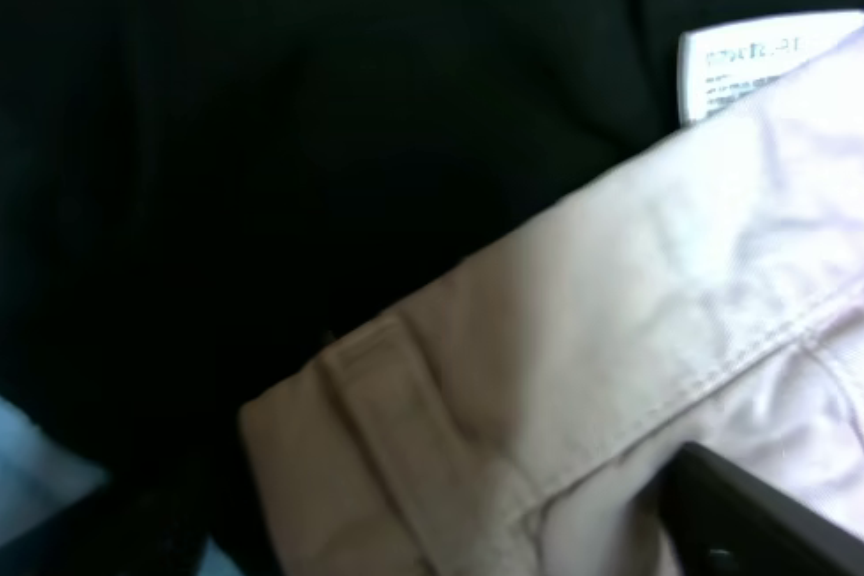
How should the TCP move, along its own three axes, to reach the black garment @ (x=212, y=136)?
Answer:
3.0 centimeters left, then 5.5 centimeters up, then 0.5 centimeters forward
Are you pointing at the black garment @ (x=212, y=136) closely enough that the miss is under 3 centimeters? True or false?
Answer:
false
